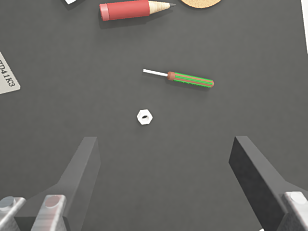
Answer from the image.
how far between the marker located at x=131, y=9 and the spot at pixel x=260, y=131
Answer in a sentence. The marker located at x=131, y=9 and the spot at pixel x=260, y=131 are 344 mm apart.
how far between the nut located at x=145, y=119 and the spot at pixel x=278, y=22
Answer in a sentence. The nut located at x=145, y=119 and the spot at pixel x=278, y=22 are 243 mm apart.
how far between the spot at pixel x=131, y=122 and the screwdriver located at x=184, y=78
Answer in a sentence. The spot at pixel x=131, y=122 and the screwdriver located at x=184, y=78 are 105 mm apart.
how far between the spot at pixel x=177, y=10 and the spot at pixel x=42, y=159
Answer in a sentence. The spot at pixel x=177, y=10 and the spot at pixel x=42, y=159 are 288 mm apart.
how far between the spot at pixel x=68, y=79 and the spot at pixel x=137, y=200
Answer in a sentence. The spot at pixel x=68, y=79 and the spot at pixel x=137, y=200 are 290 mm apart.
